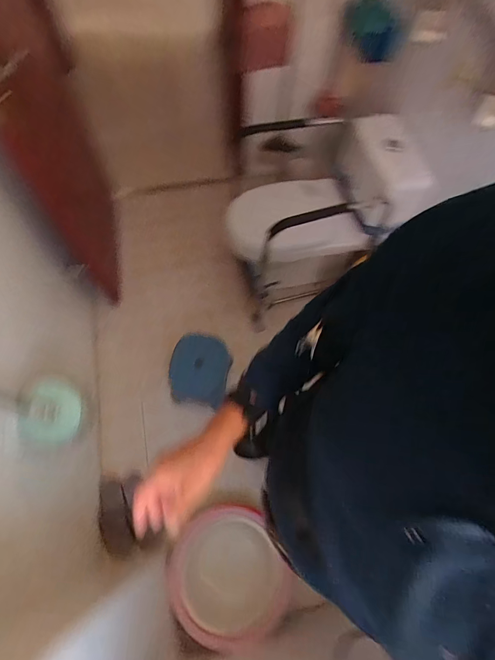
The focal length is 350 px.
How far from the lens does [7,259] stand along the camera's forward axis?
129.4 centimetres

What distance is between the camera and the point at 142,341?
1.604m

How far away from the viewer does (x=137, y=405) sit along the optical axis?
1613 mm

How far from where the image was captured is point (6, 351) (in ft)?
4.537

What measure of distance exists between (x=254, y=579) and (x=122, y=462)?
0.715 m

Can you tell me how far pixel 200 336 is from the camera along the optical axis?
1383 mm

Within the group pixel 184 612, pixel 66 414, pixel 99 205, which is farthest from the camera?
pixel 99 205

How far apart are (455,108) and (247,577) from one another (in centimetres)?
160.1

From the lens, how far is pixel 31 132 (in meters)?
1.402

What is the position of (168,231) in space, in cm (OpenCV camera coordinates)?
(-43.7, -54.7, 192.1)

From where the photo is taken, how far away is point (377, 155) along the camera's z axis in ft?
4.262

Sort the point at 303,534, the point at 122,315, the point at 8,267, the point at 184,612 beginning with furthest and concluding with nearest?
the point at 122,315, the point at 8,267, the point at 184,612, the point at 303,534

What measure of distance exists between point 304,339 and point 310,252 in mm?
1037

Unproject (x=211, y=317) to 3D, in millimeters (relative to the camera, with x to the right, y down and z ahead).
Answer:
(-171, -59, 1630)

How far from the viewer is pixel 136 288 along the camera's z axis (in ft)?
5.037

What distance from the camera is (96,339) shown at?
1546 mm

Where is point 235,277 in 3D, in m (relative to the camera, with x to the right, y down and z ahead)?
(-0.053, -0.241, 1.590)

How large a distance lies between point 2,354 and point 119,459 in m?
0.632

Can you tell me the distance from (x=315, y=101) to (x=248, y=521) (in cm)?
179.3

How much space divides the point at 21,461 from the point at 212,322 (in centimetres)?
96.0

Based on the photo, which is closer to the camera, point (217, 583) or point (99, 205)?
point (217, 583)

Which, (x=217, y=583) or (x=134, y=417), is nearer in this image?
(x=217, y=583)

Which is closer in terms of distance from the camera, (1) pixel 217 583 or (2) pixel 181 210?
(1) pixel 217 583
